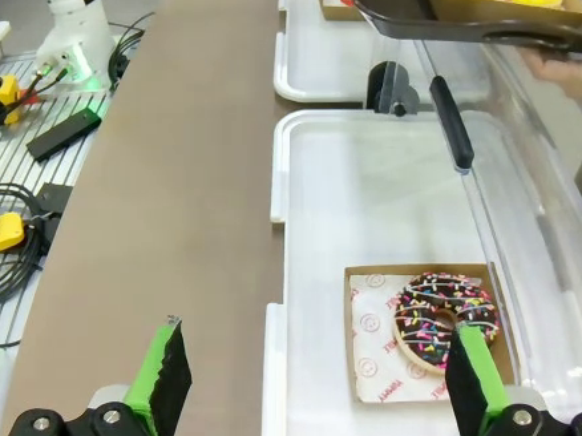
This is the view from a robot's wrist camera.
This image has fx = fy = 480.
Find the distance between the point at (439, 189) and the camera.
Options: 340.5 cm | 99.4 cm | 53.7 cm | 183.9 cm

53.7 cm

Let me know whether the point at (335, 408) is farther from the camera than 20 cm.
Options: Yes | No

Yes

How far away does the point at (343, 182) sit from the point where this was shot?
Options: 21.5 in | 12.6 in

21.5 in

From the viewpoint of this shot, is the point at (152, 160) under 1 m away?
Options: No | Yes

Yes

